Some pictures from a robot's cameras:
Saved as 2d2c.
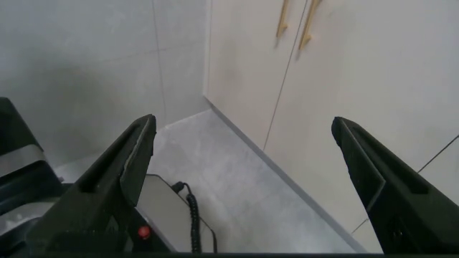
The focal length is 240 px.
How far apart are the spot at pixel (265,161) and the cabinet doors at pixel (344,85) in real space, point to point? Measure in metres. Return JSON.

{"result_m": 0.541}

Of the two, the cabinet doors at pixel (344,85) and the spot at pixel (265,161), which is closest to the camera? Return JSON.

{"result": "cabinet doors at pixel (344,85)"}

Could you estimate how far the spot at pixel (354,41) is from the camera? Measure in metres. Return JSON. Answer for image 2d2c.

{"result_m": 0.496}

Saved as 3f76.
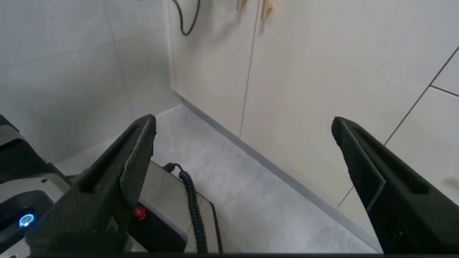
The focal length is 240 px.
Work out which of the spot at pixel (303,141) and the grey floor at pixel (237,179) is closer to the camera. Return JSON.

{"result": "spot at pixel (303,141)"}

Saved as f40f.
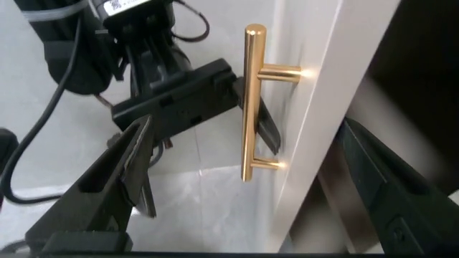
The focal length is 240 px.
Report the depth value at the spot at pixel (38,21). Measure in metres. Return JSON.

{"result_m": 0.229}

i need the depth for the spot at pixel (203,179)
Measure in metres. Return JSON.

{"result_m": 0.877}

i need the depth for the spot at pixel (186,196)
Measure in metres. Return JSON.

{"result_m": 0.834}

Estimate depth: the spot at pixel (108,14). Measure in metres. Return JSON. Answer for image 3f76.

{"result_m": 0.747}

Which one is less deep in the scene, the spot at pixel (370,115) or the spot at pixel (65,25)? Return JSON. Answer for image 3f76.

{"result": "spot at pixel (370,115)"}

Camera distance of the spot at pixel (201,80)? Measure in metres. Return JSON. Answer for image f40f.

{"result_m": 0.209}

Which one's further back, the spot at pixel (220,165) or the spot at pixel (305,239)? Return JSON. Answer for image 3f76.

{"result": "spot at pixel (220,165)"}

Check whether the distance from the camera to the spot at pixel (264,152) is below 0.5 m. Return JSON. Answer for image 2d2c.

{"result": false}

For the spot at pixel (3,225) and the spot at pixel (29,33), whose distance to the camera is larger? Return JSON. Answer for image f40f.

{"result": "spot at pixel (3,225)"}

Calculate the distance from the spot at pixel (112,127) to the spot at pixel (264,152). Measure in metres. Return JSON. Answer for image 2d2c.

{"result_m": 0.654}

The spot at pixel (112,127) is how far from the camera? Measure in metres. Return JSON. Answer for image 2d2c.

{"result_m": 0.991}

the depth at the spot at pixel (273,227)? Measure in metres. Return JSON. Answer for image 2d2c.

{"result_m": 0.828}

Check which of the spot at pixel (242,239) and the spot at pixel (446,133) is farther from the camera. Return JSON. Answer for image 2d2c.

{"result": "spot at pixel (242,239)"}

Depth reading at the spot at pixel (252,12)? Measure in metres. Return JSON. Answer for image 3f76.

{"result_m": 0.587}

